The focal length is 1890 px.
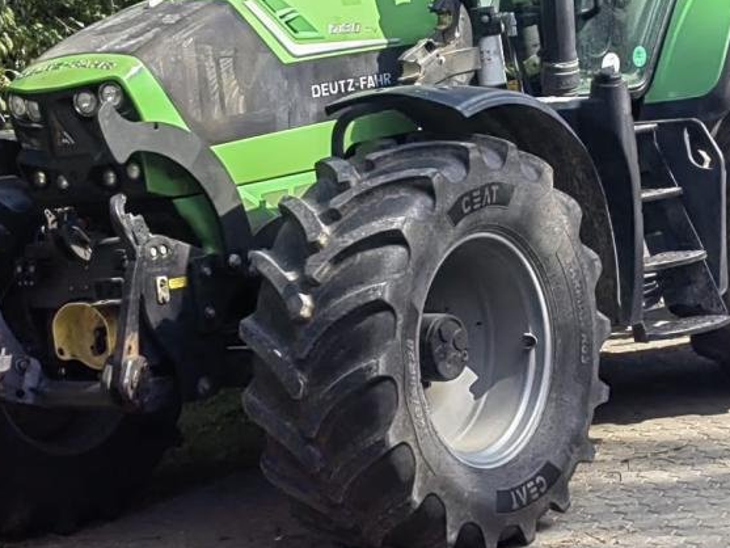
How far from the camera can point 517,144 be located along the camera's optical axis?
249 inches

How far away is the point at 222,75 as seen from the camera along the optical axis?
19.8 ft

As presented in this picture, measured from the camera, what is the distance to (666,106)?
6886 mm

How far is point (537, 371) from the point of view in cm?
604

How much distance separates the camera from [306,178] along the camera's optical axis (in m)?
6.28

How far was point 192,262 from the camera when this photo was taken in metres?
5.87

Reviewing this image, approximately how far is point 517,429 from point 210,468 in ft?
6.37

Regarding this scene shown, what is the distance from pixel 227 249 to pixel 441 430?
34.7 inches

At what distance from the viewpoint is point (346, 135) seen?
6.26m

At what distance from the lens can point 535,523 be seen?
5.80 metres

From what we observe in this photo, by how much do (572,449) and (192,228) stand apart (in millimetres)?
1394

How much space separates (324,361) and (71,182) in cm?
122

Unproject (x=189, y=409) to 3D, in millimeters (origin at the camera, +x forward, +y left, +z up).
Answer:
(8454, 779, -600)

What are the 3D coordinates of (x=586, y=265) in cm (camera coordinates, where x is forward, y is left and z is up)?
(606, -71, 3)

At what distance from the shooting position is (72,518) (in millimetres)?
6731

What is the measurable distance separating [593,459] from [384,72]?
149 centimetres

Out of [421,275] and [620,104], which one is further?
[620,104]

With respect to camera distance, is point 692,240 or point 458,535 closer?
point 458,535

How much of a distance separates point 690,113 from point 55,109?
235 cm

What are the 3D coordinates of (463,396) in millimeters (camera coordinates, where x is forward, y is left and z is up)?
(6038, -314, -390)

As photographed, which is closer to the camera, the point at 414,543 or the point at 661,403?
the point at 414,543
